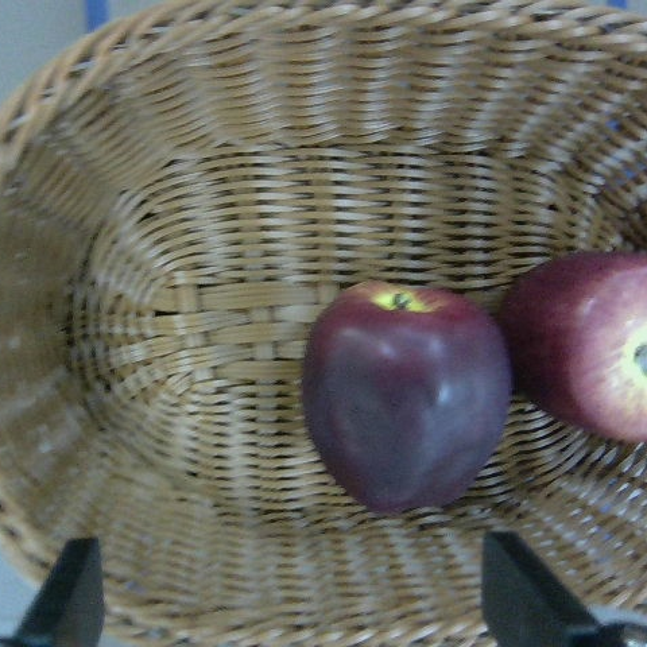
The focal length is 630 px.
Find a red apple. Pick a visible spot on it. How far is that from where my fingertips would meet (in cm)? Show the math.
Where the fingertips would meet: pixel (287, 549), depth ~ 16.0 cm
Red apple: pixel (405, 370), depth ~ 22.2 cm
Ahead = object depth - fingertip depth = 22.2 - 16.0 = 6.2 cm
Right of the fingertips ~ 4.6 cm
Down from the fingertips ~ -4.1 cm
Distance = sqrt(ahead**2 + right**2 + down**2) = sqrt(6.2**2 + 4.6**2 + (-4.1)**2) = 8.7 cm
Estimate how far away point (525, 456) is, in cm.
30.6
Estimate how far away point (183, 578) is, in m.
0.251
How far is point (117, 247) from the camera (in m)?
0.272
